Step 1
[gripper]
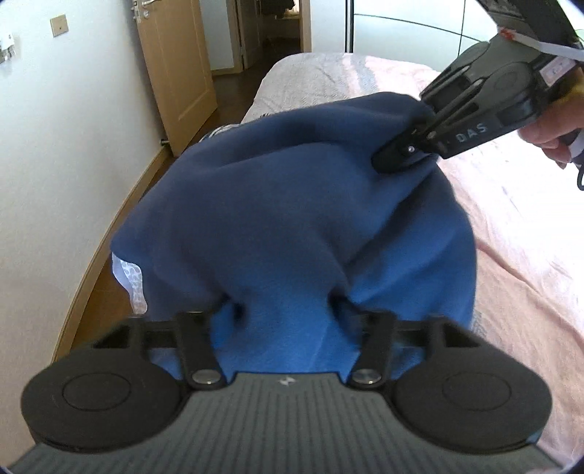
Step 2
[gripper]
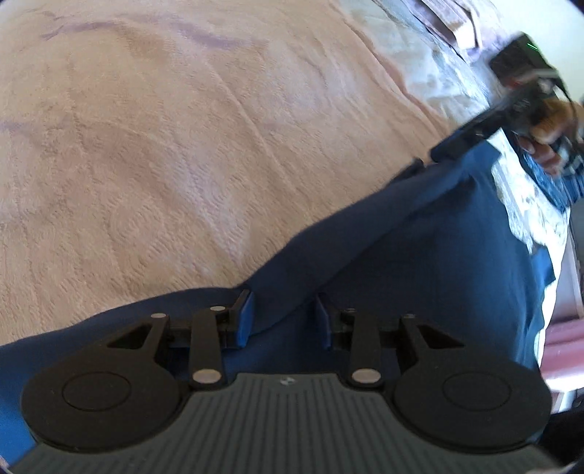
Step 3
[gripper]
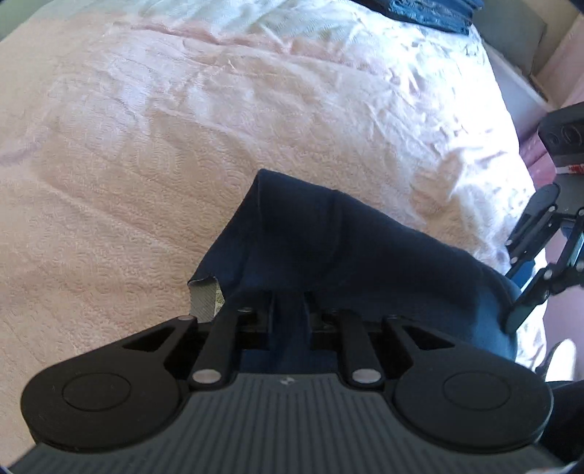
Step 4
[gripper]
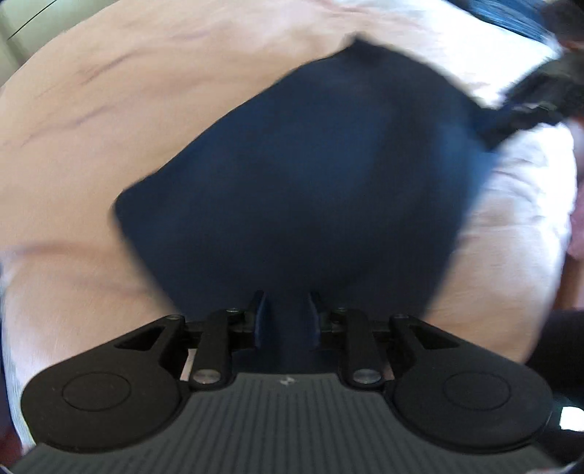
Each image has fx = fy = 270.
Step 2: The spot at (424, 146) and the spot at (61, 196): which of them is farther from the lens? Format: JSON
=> {"estimate": "spot at (424, 146)"}
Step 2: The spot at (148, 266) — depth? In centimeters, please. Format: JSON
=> {"estimate_cm": 15.1}
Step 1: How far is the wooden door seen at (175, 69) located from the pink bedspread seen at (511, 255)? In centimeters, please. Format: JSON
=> {"estimate_cm": 164.4}
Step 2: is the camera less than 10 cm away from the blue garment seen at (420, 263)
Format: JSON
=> {"estimate": false}
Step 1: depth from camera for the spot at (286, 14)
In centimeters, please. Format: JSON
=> {"estimate_cm": 265.3}
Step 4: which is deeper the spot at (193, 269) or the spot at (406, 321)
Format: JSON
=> {"estimate": "spot at (193, 269)"}
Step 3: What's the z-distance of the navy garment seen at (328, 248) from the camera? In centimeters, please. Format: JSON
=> {"estimate_cm": 14.7}
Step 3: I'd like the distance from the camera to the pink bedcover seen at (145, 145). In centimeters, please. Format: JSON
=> {"estimate_cm": 19.5}
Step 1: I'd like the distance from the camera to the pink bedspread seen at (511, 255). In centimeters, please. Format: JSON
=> {"estimate_cm": 31.2}
